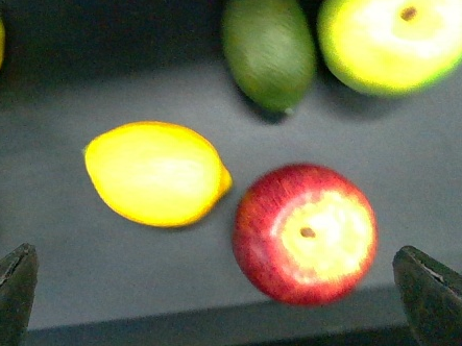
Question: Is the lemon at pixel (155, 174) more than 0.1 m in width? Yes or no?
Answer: no

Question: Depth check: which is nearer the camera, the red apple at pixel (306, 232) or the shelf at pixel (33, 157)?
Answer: red apple

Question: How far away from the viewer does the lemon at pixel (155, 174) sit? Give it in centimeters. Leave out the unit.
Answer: 24.9

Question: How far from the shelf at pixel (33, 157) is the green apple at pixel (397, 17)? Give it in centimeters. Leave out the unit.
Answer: 25.3

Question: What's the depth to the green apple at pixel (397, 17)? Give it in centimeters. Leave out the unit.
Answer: 22.2

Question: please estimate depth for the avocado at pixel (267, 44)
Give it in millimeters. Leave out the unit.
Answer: 244

